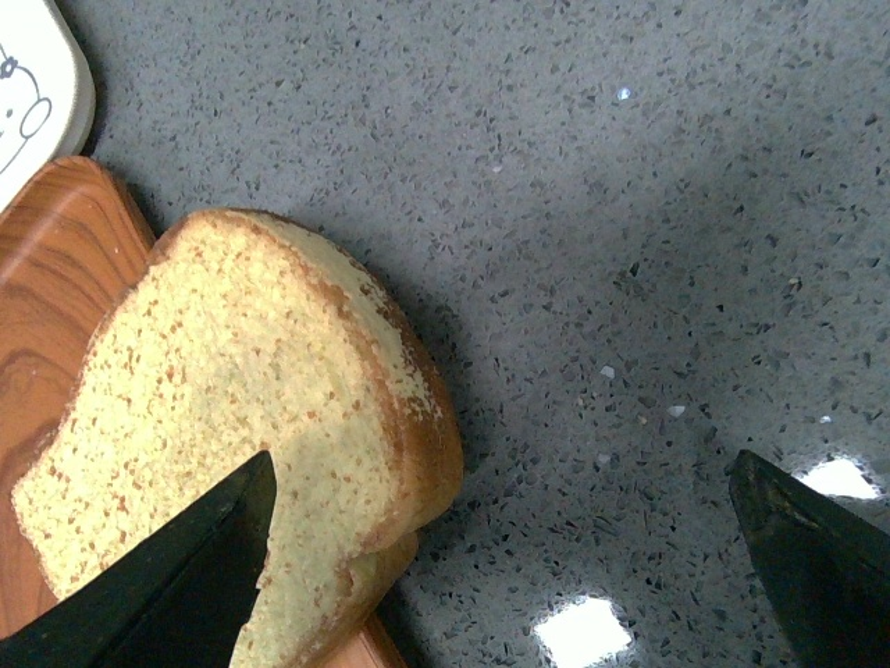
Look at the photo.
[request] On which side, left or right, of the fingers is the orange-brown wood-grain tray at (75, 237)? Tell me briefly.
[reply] Left, that's it.
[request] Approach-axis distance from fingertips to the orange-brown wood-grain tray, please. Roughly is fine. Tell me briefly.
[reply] 12cm ahead.
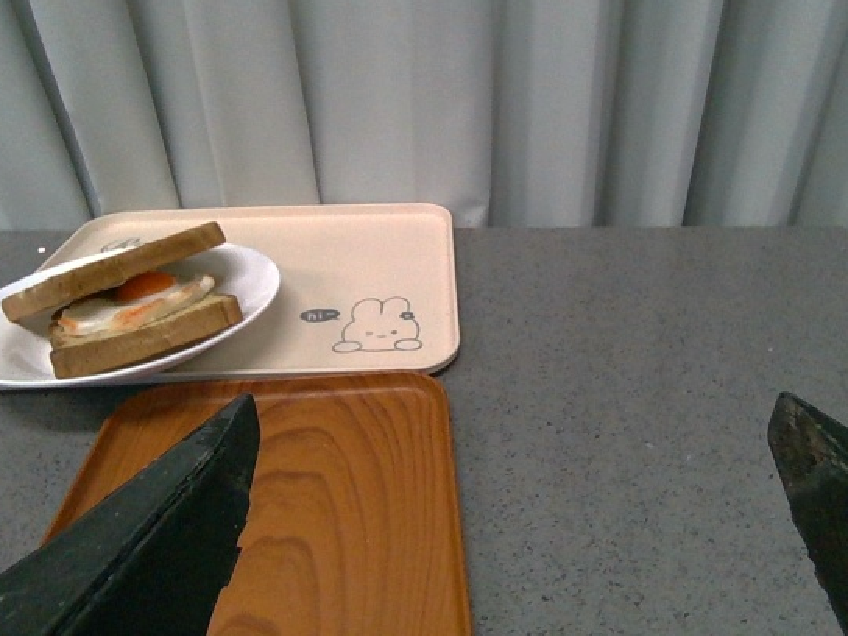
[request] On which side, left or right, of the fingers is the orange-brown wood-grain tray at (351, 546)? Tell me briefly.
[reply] Left, that's it.
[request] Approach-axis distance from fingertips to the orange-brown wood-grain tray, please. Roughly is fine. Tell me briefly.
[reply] 13cm ahead.
